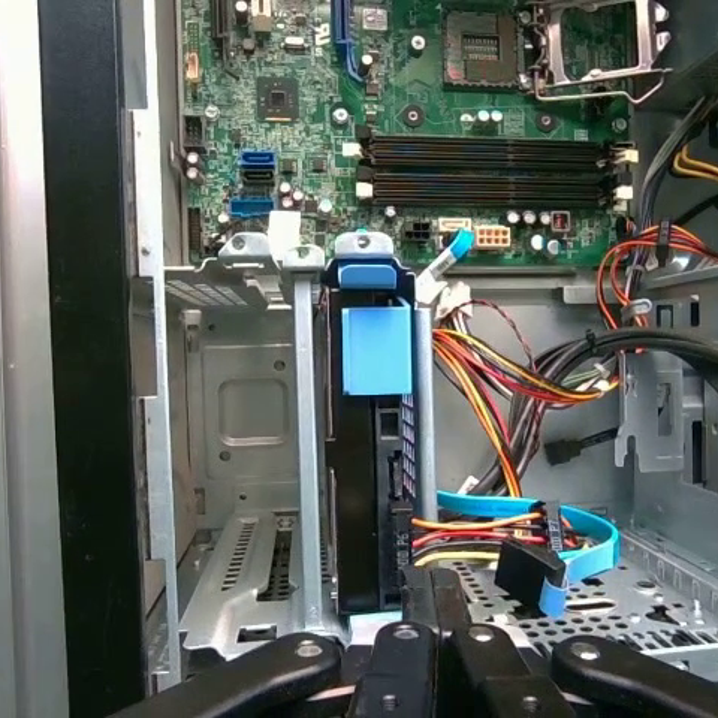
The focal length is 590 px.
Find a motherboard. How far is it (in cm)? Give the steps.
Position in the image: (385, 115)
Edge pixels: (183, 134), (627, 134)
Apparent size = 627 - 183 = 444 px
Real size ≈ 24.1 cm
Distance = focal length · real size / apparent size = 590 · 24.1 / 444 = 32.0 cm
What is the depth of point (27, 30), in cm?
30.6
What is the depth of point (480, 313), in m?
0.34
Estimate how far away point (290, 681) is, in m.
0.10
